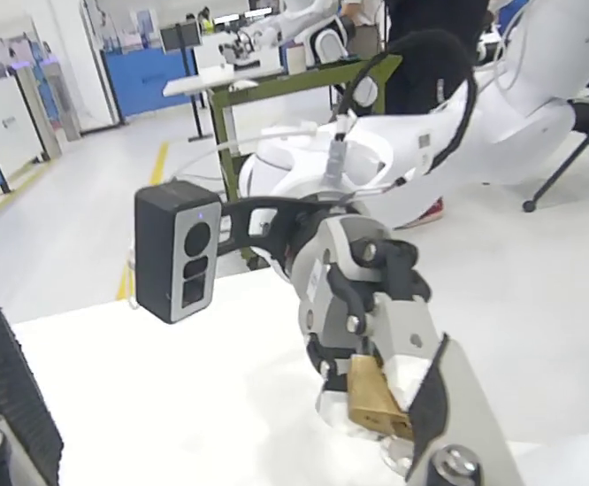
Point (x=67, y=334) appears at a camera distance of 0.6 m.
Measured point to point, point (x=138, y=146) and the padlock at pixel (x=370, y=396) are 5.3 m apart.
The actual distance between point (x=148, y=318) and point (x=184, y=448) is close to 0.3 m.
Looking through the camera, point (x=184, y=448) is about 0.4 m away.
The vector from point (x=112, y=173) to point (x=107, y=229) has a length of 1.5 m.
